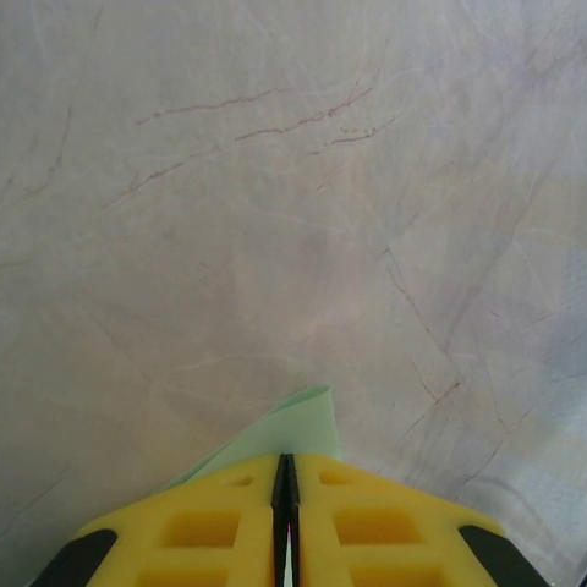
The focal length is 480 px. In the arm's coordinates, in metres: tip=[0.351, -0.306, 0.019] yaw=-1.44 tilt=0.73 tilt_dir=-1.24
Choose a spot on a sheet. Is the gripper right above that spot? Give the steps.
Sheet: pixel (294, 421)
Where the gripper would land: (281, 474)
Error right in the image: about 0.002 m
Error up in the image: about 0.011 m
Image right, in the arm's axes = (cos(yaw), sin(yaw)) = (cos(-1.44), sin(-1.44)) = (0.130, -0.991)
Image up, in the arm's axes = (-sin(yaw), cos(yaw)) = (0.991, 0.130)
Move = error right * image right + error up * image up = 0.002 * (0.130, -0.991) + 0.011 * (0.991, 0.130) = (0.011, -0.001) m
Goal = tip + move = (0.351, -0.306) + (0.011, -0.001) = (0.362, -0.307) m
Distance to move = sqrt(0.011^2 + (-0.001)^2) = 0.011 m
Lined up (within 0.02 m)? 0.011 < 0.02, so yes
